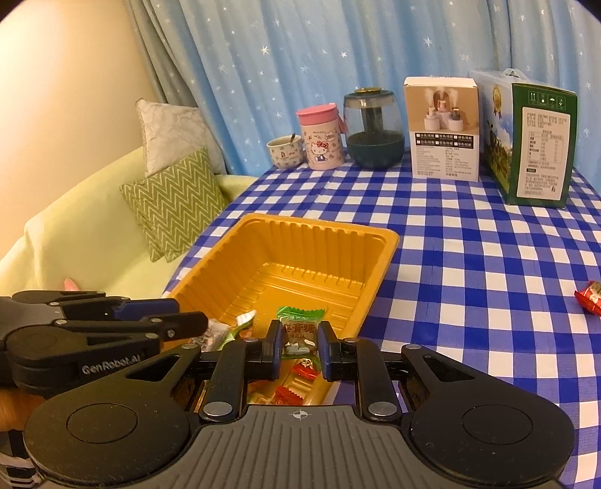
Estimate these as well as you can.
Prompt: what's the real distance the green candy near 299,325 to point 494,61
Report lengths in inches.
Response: 28.9 inches.

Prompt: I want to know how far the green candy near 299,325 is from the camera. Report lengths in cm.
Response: 13.6 centimeters.

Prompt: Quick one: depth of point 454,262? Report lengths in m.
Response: 0.315 meters.

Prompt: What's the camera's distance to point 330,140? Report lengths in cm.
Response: 57.6 centimeters.

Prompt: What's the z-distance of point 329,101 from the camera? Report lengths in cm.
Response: 81.7 centimeters.

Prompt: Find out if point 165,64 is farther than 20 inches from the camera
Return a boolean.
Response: True

